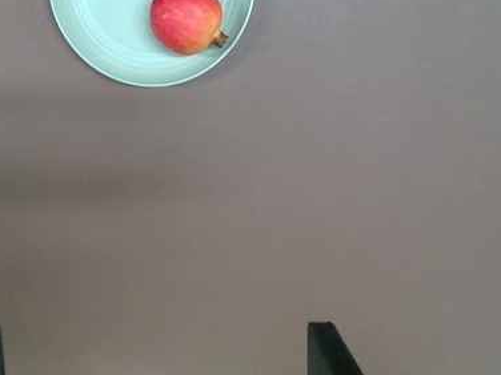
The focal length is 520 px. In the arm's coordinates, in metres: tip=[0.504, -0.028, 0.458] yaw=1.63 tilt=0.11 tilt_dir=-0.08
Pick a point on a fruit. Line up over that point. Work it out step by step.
Fruit: pixel (184, 8)
Spot straight below the gripper: (182, 107)
Offset right in the image ≈ 0.005 m
Offset up in the image ≈ 0.111 m
Image right, in the arm's axes = (cos(yaw), sin(yaw)) = (cos(1.63), sin(1.63)) = (-0.059, 0.998)
Image up, in the arm's axes = (-sin(yaw), cos(yaw)) = (-0.998, -0.059)
Move = offset right · image right + offset up · image up = 0.005 · (-0.059, 0.998) + 0.111 · (-0.998, -0.059) = (-0.111, -0.002) m
Goal = tip + move = (0.504, -0.028) + (-0.111, -0.002) = (0.393, -0.030) m
Distance to move = √((-0.111)² + (-0.002)²) = 0.111 m
Already lined up (within 0.02 m)? 0.111 ≥ 0.02, so no
